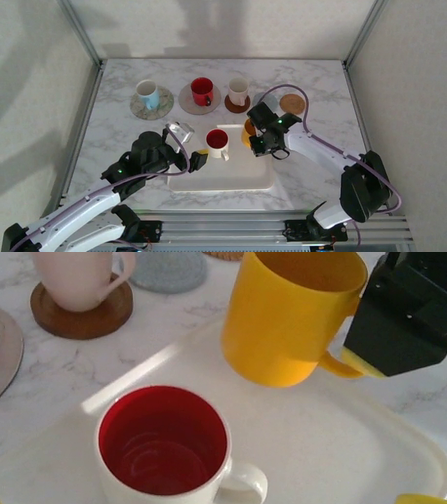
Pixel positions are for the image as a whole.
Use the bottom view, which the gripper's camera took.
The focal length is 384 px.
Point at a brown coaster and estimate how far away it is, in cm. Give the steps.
Location: (81, 317)
Opposite edges: (32, 311), (132, 310)
Size in pixels = √((132 - 32)² + (311 - 310)²) = 100 px
Real size ≈ 10.3 cm
Depth = focal length · real size / size in pixels = 384 · 10.3 / 100 = 39.6 cm
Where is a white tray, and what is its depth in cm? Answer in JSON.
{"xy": [339, 484], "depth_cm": 31.5}
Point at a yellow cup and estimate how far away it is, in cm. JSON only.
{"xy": [296, 303], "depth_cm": 22.9}
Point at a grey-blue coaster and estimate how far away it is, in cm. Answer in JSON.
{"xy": [167, 266], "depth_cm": 46.9}
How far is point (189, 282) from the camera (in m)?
0.456
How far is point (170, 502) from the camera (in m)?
0.213
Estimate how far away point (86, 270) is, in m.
0.353
